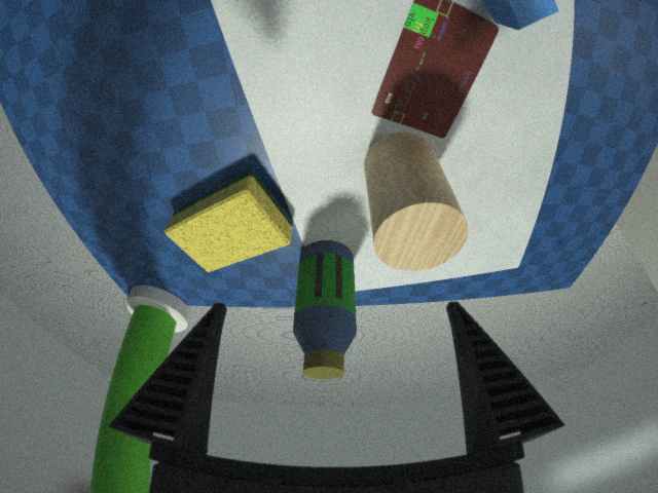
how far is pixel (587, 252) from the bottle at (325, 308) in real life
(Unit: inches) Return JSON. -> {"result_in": 12.5}
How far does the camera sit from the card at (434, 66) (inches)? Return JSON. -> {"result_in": 5.8}
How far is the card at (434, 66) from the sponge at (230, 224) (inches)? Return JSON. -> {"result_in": 6.8}
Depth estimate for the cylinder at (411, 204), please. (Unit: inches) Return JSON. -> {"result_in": 5.3}
